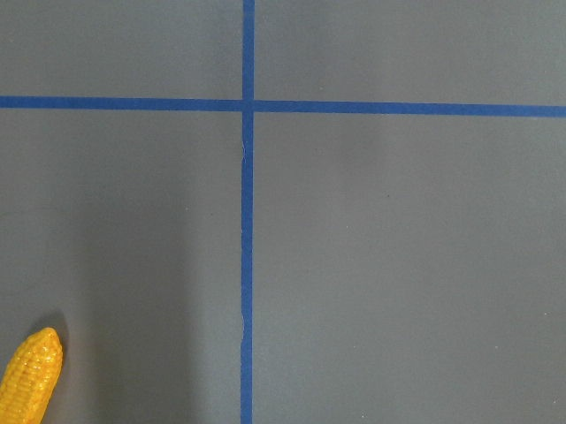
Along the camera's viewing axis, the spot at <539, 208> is 14.9 inches out.
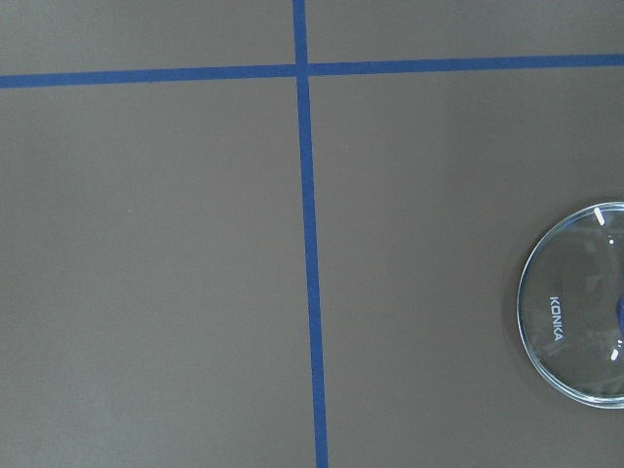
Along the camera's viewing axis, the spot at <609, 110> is 15.1 inches out.
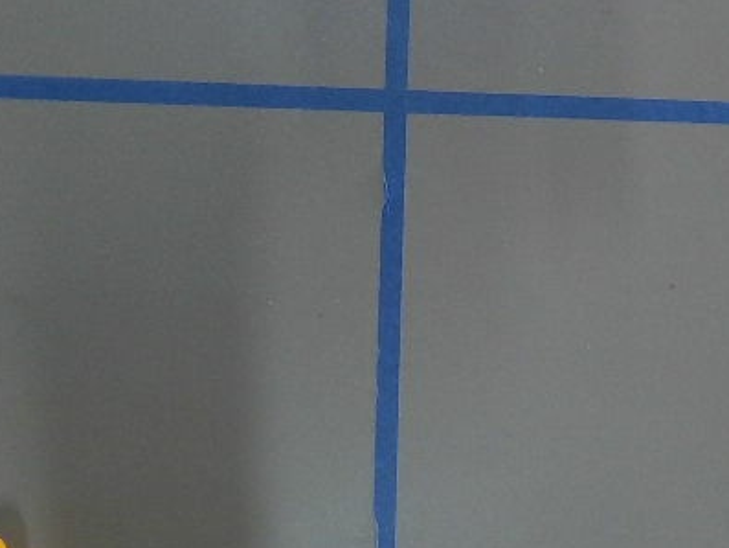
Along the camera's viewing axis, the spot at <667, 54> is 14.7 inches out.
